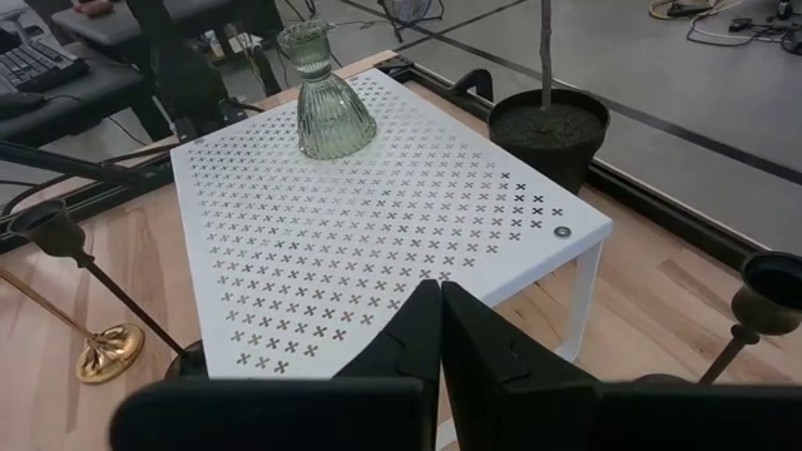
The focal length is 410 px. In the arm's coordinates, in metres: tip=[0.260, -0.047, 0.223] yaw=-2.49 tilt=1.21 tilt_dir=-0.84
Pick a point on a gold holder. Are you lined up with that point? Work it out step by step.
Gold holder: at (113, 350)
Spot straight below the gripper: (468, 425)
Gap right in the picture ≈ -0.357 m
Gap up in the picture ≈ 0.154 m
Picture right, in the arm's axes = (cos(yaw), sin(yaw)) = (cos(-2.49), sin(-2.49)) = (-0.795, -0.606)
Picture up, in the arm's axes = (-sin(yaw), cos(yaw)) = (0.606, -0.795)
Move = gap right × picture right + gap up × picture up = -0.357 × (-0.795, -0.606) + 0.154 × (0.606, -0.795) = (0.377, 0.094) m
Goal = tip + move = (0.260, -0.047) + (0.377, 0.094) = (0.637, 0.047) m
Length of the move = √(0.377² + 0.094²) = 0.389 m
Lined up (within 0.02 m)? 0.389 ≥ 0.02, so no
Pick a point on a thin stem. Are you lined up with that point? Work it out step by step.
Thin stem: at (546, 107)
Spot straight below the gripper: (468, 425)
Gap right in the picture ≈ 0.120 m
Gap up in the picture ≈ 0.346 m
Picture right, in the arm's axes = (cos(yaw), sin(yaw)) = (cos(-2.49), sin(-2.49)) = (-0.795, -0.606)
Picture up, in the arm's axes = (-sin(yaw), cos(yaw)) = (0.606, -0.795)
Move = gap right × picture right + gap up × picture up = 0.120 × (-0.795, -0.606) + 0.346 × (0.606, -0.795) = (0.114, -0.348) m
Goal = tip + move = (0.260, -0.047) + (0.114, -0.348) = (0.374, -0.395) m
Length of the move = √(0.114² + (-0.348)²) = 0.366 m
Lined up (within 0.02 m)? 0.366 ≥ 0.02, so no
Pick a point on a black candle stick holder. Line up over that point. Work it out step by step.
Black candle stick holder: at (43, 223)
Spot straight below the gripper: (468, 425)
Gap right in the picture ≈ -0.241 m
Gap up in the picture ≈ 0.115 m
Picture right, in the arm's axes = (cos(yaw), sin(yaw)) = (cos(-2.49), sin(-2.49)) = (-0.795, -0.606)
Picture up, in the arm's axes = (-sin(yaw), cos(yaw)) = (0.606, -0.795)
Move = gap right × picture right + gap up × picture up = -0.241 × (-0.795, -0.606) + 0.115 × (0.606, -0.795) = (0.261, 0.055) m
Goal = tip + move = (0.260, -0.047) + (0.261, 0.055) = (0.521, 0.008) m
Length of the move = √(0.261² + 0.055²) = 0.267 m
Lined up already (within 0.02 m)? 0.267 ≥ 0.02, so no
